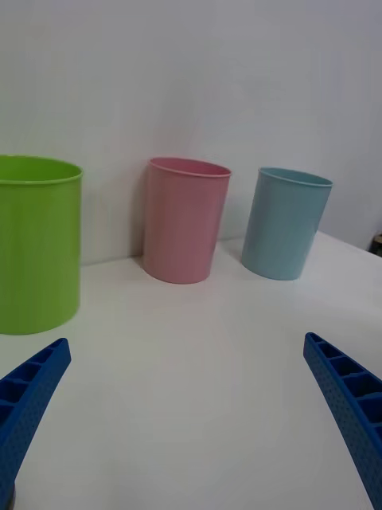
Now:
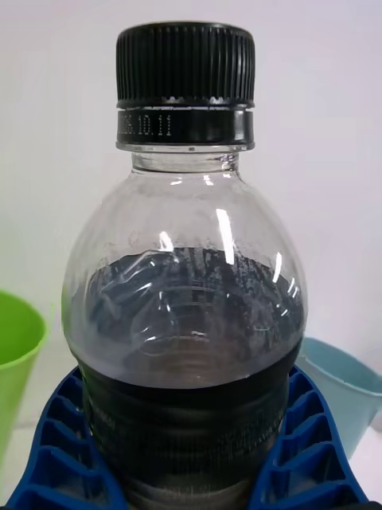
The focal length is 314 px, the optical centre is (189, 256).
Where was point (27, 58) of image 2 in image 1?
out of view
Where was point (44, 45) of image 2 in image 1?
out of view
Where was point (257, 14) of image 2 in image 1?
out of view
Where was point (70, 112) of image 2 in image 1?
out of view
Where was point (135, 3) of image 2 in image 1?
out of view
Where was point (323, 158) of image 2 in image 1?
out of view
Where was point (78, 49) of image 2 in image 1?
out of view
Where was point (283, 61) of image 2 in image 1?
out of view
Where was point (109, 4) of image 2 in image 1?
out of view
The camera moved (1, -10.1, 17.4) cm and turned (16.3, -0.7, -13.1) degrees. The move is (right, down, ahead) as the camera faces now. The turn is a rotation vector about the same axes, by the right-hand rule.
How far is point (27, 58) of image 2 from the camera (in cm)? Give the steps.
Same point in image 1: out of view, so can't triangulate
Estimated depth: about 32.1 cm
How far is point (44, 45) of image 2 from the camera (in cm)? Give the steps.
Same point in image 1: out of view, so can't triangulate
Estimated depth: about 32.4 cm
